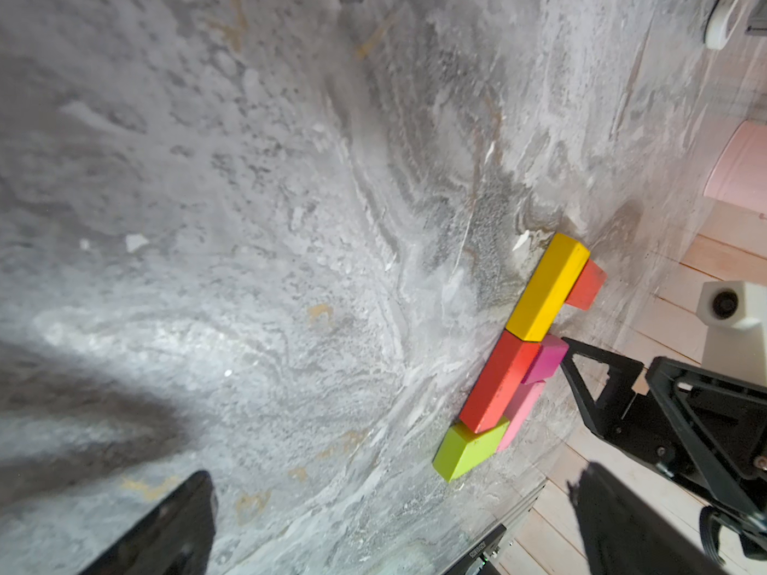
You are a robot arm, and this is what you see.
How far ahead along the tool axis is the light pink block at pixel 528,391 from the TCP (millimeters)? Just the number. 131
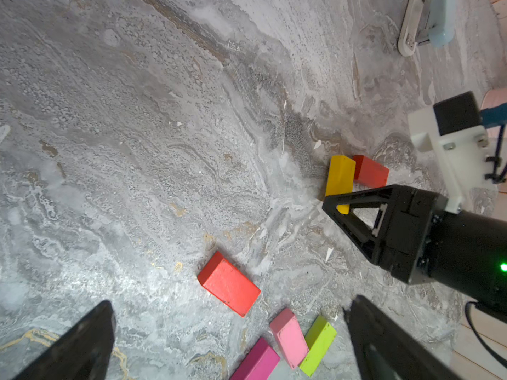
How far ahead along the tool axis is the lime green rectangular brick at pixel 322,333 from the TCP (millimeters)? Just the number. 112
